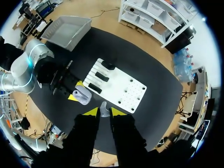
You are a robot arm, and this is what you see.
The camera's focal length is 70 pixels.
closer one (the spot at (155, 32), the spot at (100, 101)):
the spot at (100, 101)
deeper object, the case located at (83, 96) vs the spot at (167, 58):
the spot at (167, 58)
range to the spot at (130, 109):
13 in
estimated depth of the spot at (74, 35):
12 in
